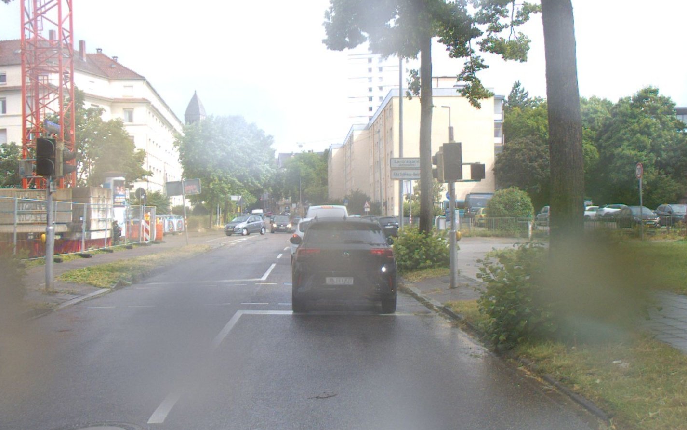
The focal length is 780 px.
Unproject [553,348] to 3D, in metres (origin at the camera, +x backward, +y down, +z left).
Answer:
(-8.53, 1.38, -2.29)

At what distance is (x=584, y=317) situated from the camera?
28.8ft

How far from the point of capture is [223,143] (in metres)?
75.9

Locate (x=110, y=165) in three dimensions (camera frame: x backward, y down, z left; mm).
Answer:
(-51642, -3155, 15600)

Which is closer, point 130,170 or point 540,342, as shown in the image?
point 540,342

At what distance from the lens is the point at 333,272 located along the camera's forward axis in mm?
12350

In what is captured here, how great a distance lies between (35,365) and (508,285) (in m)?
5.49

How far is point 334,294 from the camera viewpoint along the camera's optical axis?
12342 mm

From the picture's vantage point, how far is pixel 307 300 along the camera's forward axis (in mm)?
12428

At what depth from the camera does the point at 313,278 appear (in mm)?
12406

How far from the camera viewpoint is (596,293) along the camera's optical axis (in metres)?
8.86

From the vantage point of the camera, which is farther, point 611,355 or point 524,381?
point 524,381

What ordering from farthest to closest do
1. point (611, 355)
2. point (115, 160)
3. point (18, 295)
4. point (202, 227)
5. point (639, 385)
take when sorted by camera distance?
point (202, 227) > point (115, 160) > point (18, 295) > point (611, 355) > point (639, 385)

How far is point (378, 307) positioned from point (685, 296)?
5.10 m

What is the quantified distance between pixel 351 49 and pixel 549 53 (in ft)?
47.0

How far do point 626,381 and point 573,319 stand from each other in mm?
1895

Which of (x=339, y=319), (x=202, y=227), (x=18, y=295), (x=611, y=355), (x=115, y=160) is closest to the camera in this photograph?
(x=611, y=355)

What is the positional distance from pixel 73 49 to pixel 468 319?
34.6 metres

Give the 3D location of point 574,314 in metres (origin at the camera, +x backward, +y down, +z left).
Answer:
(-8.66, 1.05, -2.56)

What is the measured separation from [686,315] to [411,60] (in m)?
10.8

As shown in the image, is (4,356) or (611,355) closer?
(611,355)

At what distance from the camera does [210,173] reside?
7548 centimetres

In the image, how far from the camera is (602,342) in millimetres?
8721
